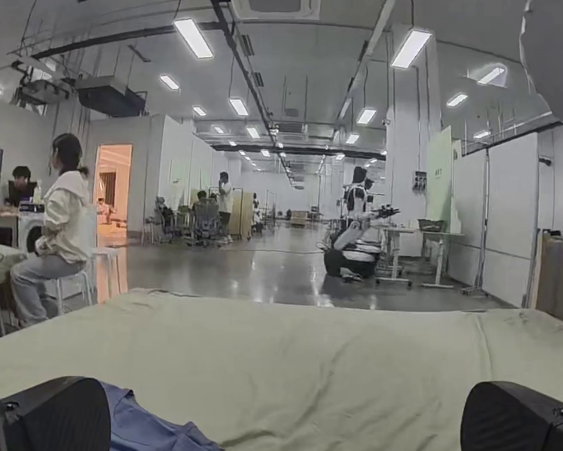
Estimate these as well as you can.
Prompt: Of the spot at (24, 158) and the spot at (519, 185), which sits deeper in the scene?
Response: the spot at (24, 158)

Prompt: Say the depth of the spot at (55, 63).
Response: ~5.62 metres

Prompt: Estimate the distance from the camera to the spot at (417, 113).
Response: ~6.14 metres

